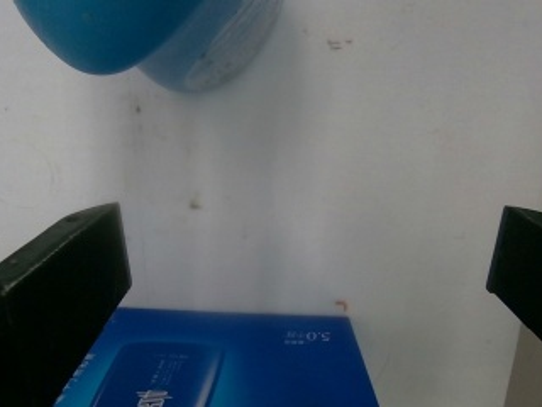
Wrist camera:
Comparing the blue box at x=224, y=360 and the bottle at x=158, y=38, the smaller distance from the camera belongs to the bottle.
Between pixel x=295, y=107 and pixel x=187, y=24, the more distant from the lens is pixel x=295, y=107.
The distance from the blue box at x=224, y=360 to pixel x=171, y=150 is 6 inches.
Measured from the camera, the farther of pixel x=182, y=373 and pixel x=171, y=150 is pixel x=171, y=150.
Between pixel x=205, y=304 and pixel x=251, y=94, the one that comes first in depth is pixel x=251, y=94.
